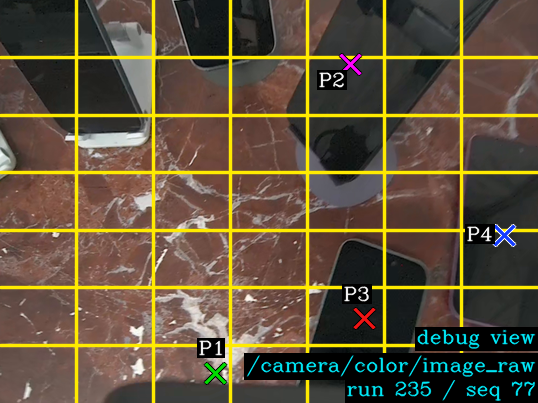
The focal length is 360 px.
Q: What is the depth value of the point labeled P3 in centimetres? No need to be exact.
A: Close to 27 centimeters.
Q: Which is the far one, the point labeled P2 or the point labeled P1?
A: It's the point labeled P1.
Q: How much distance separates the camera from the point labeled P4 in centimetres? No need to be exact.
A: That's 27 centimeters.
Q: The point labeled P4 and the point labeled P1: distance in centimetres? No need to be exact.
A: I'd say 25 centimeters.
